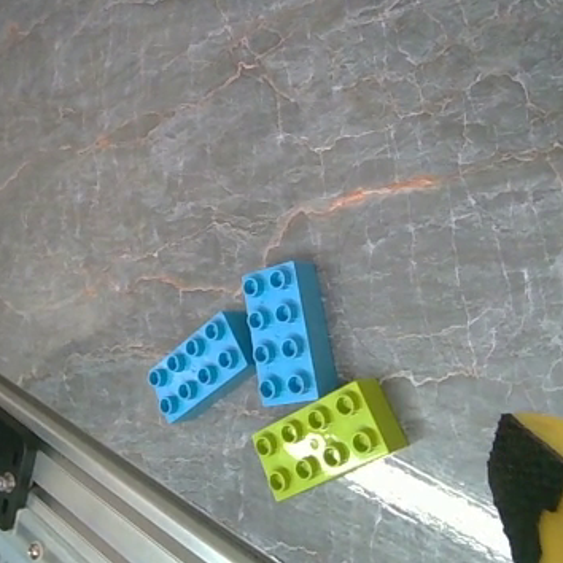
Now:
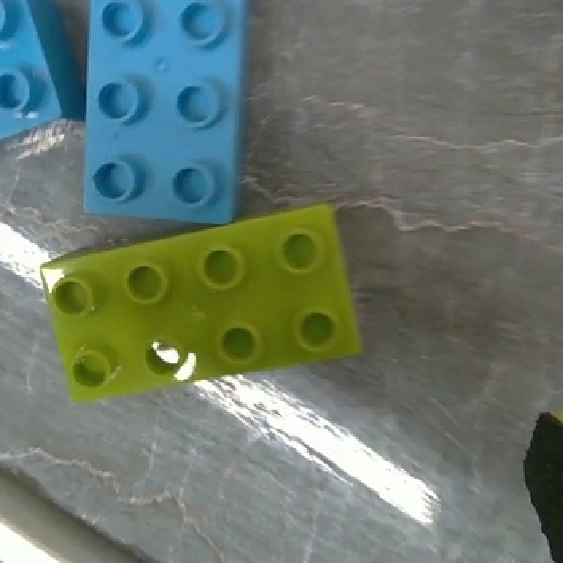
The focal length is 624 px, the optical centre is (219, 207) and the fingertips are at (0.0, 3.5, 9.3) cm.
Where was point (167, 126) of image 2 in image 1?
[281, 360]
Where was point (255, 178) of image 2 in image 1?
[342, 374]
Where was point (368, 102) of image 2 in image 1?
[381, 324]
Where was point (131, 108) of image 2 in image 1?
[266, 356]
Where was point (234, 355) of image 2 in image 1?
[330, 464]
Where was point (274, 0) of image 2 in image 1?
[328, 288]
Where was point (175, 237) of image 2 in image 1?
[299, 410]
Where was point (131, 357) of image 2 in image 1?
[291, 472]
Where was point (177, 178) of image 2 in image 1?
[289, 382]
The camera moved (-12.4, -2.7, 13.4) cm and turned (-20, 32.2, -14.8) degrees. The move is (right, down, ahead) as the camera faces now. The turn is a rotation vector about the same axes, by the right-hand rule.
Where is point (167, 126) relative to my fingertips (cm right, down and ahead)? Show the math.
Same point in image 1: (281, 360)
Lens distortion: small
With the camera's turn undone = (281, 360) rotated by (20, -32.2, 14.8) degrees = (-106, 102)
Disparity in x = -106 − 167 = -273 px
Pixels from centre = -106 − 219 = -325 px
Depth = (focal length × move right − pixels from centre × move ahead) ÷ disparity = (624 × (-12.4) − (-325) × 13.4) ÷ (-273) = (-7737.6 − (-4355)) ÷ (-273) = -3382.6 ÷ (-273) = 12.4 cm
Right of the camera = (x − centre x) × depth ÷ focal length = (167 − 219) × 12.4 ÷ 624 = -1.0 cm
Down from the camera = (y − centre y) × depth ÷ focal length = (126 − 207) × 12.4 ÷ 624 = -1.6 cm
Offset = (right, down, depth) − fingertips = (-1.0, -1.6, 12.4) − (0.0, 3.5, 9.3) = (-1.0, -5.1, 3.1) cm
Would the fingertips close on that exact spot? no
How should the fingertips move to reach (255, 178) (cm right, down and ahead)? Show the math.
Same point in image 1: (342, 374)
Lens distortion: small
With the camera's turn undone = (342, 374) rotated by (20, -32.2, 14.8) degrees = (-39, 131)
Disparity in x = -39 − 255 = -294 px
Pixels from centre = -39 − 219 = -258 px
Depth = (focal length × move right − pixels from centre × move ahead) ÷ disparity = (624 × (-12.4) − (-258) × 13.4) ÷ (-294) = (-7737.6 − (-3457.2)) ÷ (-294) = -4280.4 ÷ (-294) = 14.6 cm
Right of the camera = (x − centre x) × depth ÷ focal length = (255 − 219) × 14.6 ÷ 624 = 0.8 cm
Down from the camera = (y − centre y) × depth ÷ focal length = (178 − 207) × 14.6 ÷ 624 = -0.7 cm
Offset = (right, down, depth) − fingertips = (0.8, -0.7, 14.6) − (0.0, 3.5, 9.3) = (0.8, -4.2, 5.3) cm
Would the fingertips close on that exact spot? no
